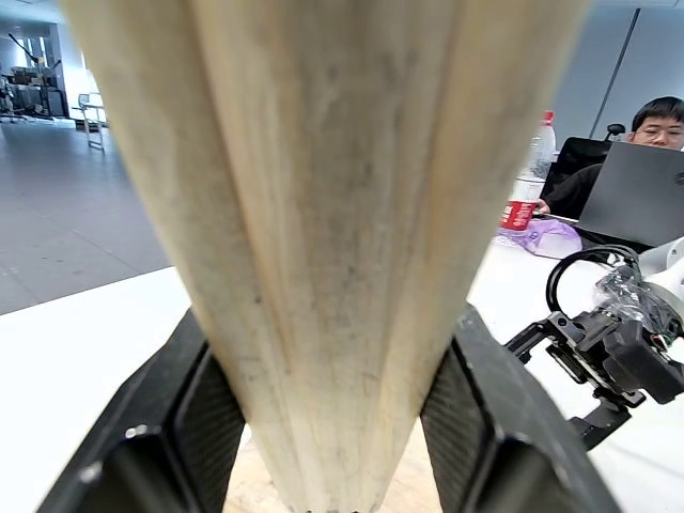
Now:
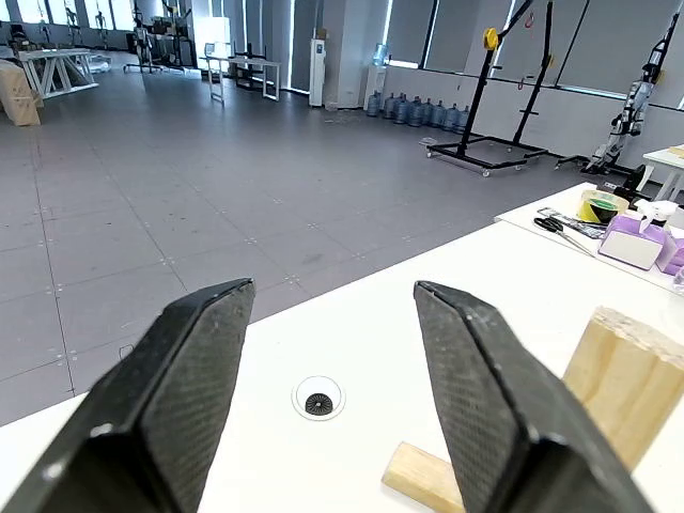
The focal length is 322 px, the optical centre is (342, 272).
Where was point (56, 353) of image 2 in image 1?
out of view
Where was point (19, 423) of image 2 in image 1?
out of view
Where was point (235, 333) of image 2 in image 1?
on the gripper
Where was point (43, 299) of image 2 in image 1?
out of view
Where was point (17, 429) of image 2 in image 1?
out of view
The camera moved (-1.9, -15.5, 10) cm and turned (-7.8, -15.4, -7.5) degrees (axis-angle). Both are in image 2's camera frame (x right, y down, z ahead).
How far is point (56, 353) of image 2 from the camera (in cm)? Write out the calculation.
Match in image 1: out of view, so can't triangulate
Estimated depth ≈ 107.0 cm
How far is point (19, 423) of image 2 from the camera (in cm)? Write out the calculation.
Match in image 1: out of view, so can't triangulate
Estimated depth ≈ 26.2 cm
